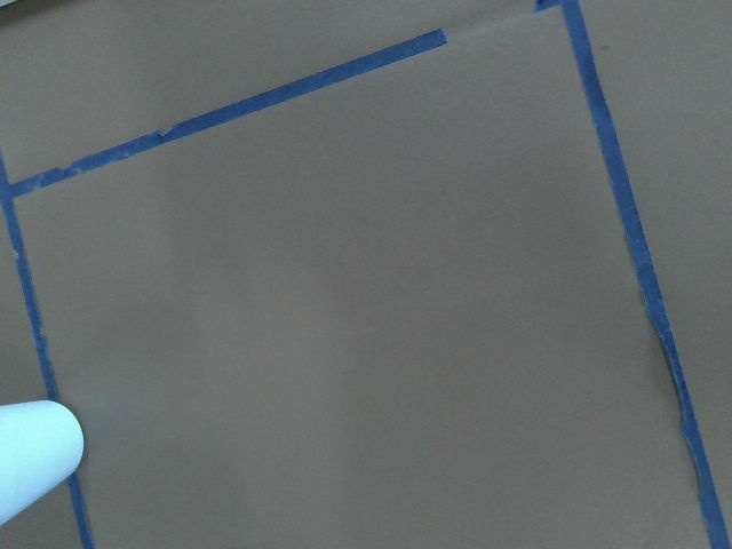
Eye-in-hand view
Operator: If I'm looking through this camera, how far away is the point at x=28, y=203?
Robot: The camera's distance to the point at x=28, y=203 comes out to 373 mm.
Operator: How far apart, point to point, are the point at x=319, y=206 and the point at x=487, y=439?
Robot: The distance of the point at x=319, y=206 from the point at x=487, y=439 is about 175 mm.
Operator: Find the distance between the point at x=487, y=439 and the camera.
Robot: The depth of the point at x=487, y=439 is 315 mm.
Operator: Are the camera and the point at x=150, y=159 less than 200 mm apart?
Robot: No
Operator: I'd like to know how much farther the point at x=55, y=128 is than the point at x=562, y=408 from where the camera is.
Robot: In this image, the point at x=55, y=128 is behind the point at x=562, y=408 by roughly 61 mm.
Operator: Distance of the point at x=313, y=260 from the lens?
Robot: The image puts the point at x=313, y=260 at a depth of 334 mm.
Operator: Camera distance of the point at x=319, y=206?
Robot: The point at x=319, y=206 sits 333 mm from the camera.
